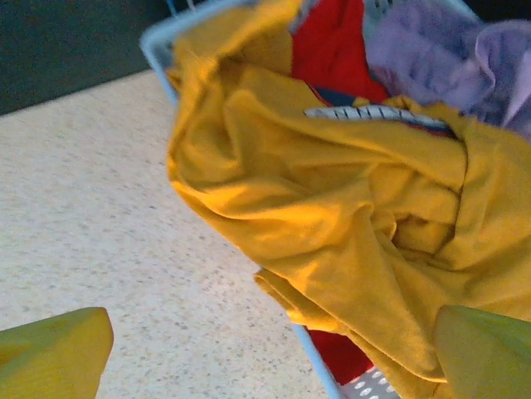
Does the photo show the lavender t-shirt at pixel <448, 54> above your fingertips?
Yes

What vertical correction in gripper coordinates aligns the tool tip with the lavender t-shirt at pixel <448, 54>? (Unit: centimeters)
Up 6.4 centimeters

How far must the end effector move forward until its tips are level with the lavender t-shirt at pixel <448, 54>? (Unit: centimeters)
23.7 centimeters

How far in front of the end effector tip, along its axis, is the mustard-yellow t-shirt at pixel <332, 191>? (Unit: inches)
4.5 inches

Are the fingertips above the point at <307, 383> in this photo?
Yes

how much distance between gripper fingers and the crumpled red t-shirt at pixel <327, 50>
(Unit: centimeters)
30.2 centimeters

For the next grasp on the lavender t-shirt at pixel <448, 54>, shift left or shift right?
Right

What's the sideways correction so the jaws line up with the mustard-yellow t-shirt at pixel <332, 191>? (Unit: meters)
Right 0.038 meters

